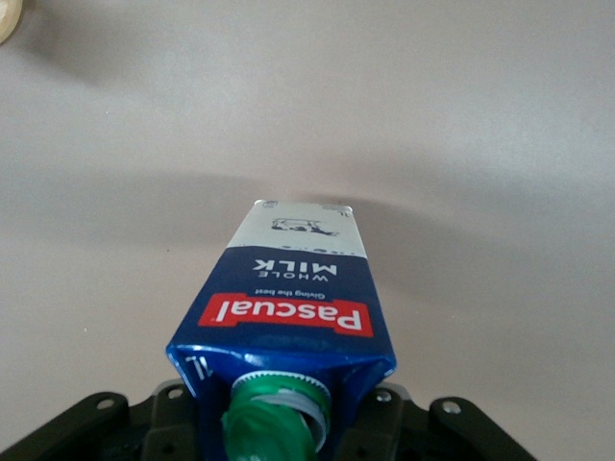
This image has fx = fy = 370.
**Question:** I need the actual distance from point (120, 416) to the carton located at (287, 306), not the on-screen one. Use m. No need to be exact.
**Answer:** 0.06

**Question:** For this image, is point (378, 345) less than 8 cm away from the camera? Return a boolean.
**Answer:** False

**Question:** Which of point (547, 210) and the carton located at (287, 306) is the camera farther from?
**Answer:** point (547, 210)

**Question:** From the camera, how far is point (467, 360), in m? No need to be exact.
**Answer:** 0.48

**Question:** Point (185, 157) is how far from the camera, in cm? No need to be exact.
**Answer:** 41

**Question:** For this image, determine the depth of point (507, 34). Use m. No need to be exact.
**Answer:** 0.37

